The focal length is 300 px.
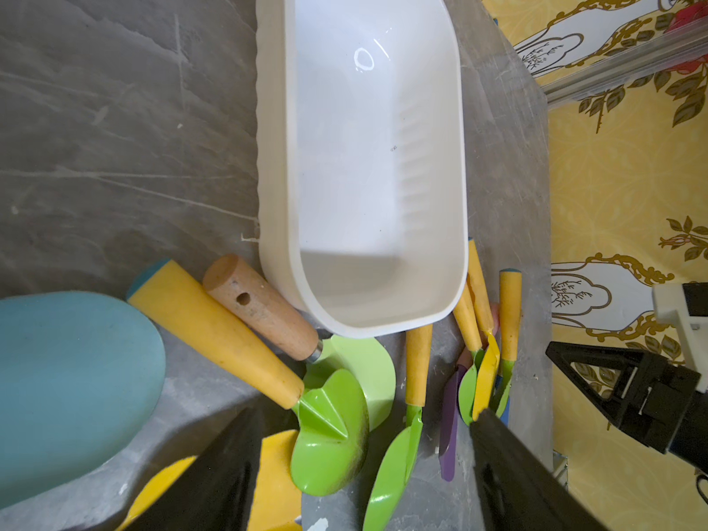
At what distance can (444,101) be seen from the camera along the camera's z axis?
0.824ft

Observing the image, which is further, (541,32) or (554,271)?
(554,271)

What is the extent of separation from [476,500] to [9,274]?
46.2cm

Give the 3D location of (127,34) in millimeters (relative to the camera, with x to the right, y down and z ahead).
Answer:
(-116, -111, 151)

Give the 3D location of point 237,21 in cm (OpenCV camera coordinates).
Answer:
(-7.5, -14.7, 18.8)

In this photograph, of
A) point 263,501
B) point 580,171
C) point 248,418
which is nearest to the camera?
point 248,418

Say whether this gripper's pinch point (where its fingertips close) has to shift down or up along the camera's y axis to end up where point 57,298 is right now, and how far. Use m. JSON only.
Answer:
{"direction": "up", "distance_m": 0.036}

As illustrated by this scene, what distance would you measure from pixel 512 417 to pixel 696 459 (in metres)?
0.226

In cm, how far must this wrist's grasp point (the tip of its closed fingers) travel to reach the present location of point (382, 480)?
16.6

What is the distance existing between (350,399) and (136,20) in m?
0.244

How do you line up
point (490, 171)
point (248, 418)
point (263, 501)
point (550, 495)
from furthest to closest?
point (490, 171) > point (263, 501) > point (248, 418) > point (550, 495)

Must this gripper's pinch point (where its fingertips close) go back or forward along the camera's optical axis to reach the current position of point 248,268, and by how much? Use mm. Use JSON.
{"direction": "forward", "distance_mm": 58}

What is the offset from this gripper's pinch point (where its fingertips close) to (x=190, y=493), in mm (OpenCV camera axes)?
(-36, -4, -34)

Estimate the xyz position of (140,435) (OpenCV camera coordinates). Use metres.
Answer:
(-0.106, 0.079, 0.151)

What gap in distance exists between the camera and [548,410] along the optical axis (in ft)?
1.822

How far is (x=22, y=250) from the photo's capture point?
12.6 centimetres

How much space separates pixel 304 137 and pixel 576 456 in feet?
2.500

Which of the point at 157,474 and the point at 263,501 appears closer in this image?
the point at 157,474

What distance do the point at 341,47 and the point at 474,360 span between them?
0.314m

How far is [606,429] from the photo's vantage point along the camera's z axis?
0.564 m

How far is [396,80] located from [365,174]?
3.75 inches

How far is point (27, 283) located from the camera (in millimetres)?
127

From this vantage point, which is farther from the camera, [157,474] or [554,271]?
[554,271]

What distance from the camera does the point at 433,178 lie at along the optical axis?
26.1 cm

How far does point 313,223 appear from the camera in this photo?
0.712ft

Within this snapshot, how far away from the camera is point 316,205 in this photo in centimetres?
21.9

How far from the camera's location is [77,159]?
0.451ft
